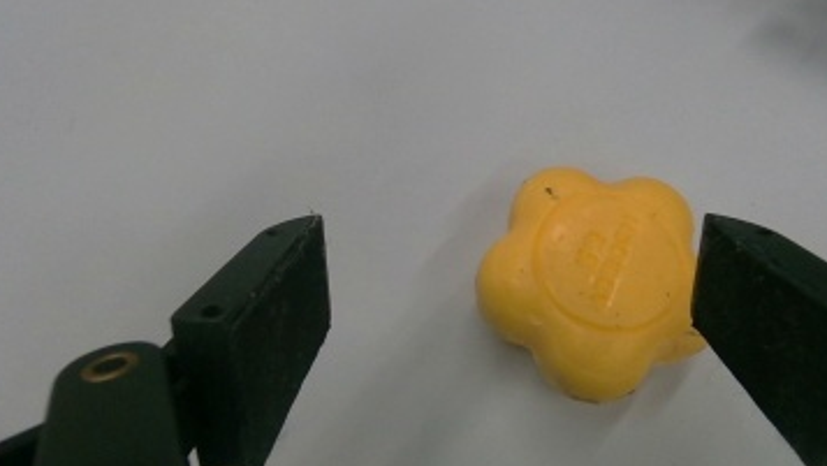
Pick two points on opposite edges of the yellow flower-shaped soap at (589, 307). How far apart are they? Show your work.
Actual span ≈ 6.2 cm
Edges: (576, 169), (598, 400)
Span in pixels = √((598 - 576)² + (400 - 169)²) = 232 px
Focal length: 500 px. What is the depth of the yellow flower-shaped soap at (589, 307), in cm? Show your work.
Depth = focal length × actual span / span in pixels = 500 × 6.2 / 232 = 13.4 cm
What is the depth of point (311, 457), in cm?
14.3
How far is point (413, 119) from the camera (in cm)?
19.1
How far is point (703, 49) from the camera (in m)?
0.204
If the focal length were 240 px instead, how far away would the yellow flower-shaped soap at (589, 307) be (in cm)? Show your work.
Depth = focal length × actual span / span in pixels = 240 × 6.2 / 232 = 6.4 cm
